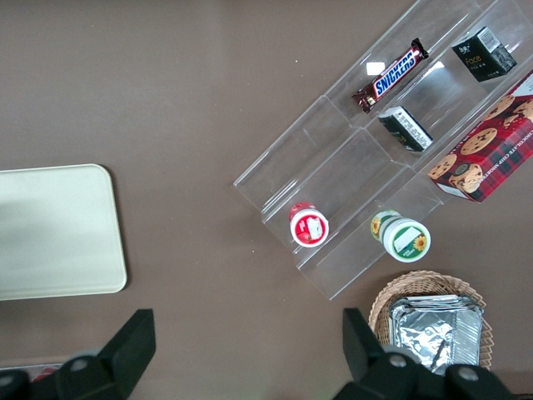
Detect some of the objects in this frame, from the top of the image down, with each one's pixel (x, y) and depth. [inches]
1. chocolate candy bar: [393, 74]; 19.4 in
2. small black box: [397, 121]; 17.9 in
3. clear plastic organizer: [336, 157]; 23.7 in
4. red white container: [309, 227]; 16.7 in
5. white green container: [405, 239]; 15.1 in
6. round wicker basket: [416, 282]; 24.9 in

